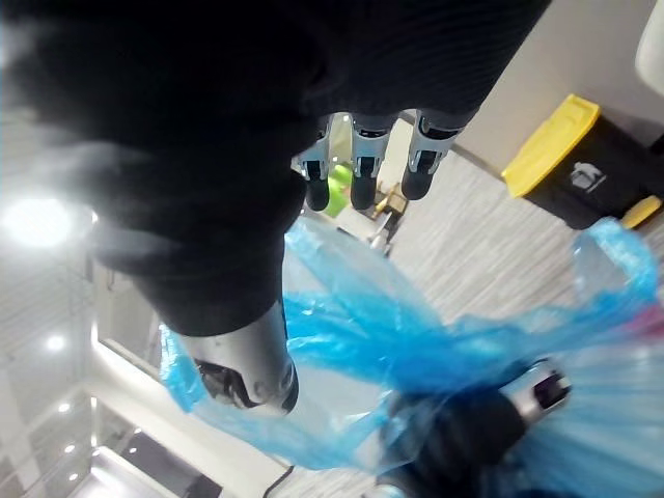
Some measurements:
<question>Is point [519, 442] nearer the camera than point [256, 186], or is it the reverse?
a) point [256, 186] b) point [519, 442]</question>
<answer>a) point [256, 186]</answer>
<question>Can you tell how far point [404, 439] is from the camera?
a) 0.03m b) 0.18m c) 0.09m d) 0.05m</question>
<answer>b) 0.18m</answer>
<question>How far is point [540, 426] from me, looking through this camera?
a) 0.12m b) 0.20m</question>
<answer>b) 0.20m</answer>
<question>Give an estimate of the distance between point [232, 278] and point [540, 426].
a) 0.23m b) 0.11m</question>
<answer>a) 0.23m</answer>
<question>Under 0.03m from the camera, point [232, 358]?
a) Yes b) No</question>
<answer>b) No</answer>
